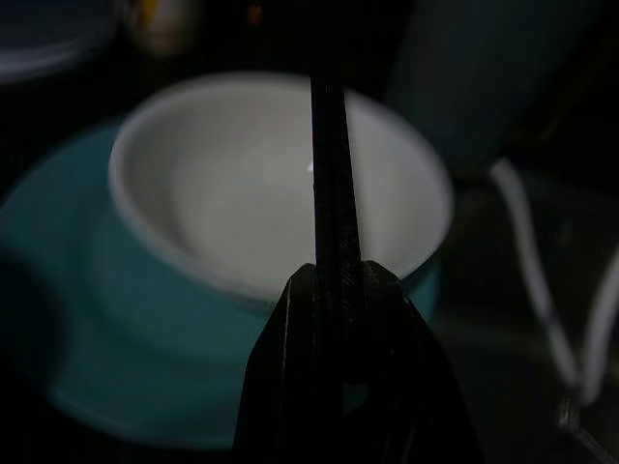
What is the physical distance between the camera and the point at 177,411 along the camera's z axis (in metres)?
0.149

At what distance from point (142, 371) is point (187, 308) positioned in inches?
1.29

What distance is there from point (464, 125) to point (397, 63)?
81 mm

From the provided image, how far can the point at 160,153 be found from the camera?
194 millimetres

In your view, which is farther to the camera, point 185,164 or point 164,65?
point 164,65

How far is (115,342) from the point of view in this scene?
0.165 m

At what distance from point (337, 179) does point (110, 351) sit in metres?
0.118

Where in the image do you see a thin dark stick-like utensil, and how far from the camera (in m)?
[329,174], 0.127 m

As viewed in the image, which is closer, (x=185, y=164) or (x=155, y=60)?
(x=185, y=164)

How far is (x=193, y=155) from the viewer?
0.213 metres

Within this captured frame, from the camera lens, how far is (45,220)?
194 mm

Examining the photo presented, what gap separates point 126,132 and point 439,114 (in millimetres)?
209

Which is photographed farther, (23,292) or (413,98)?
(413,98)

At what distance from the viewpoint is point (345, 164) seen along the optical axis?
132 mm

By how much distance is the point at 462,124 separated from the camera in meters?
0.281

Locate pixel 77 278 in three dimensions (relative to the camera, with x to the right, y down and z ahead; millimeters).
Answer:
(-108, 24, 181)

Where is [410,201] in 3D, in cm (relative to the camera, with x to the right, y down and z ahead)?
(5.0, -1.3, 19.9)

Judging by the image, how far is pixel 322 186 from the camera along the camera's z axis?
0.402ft
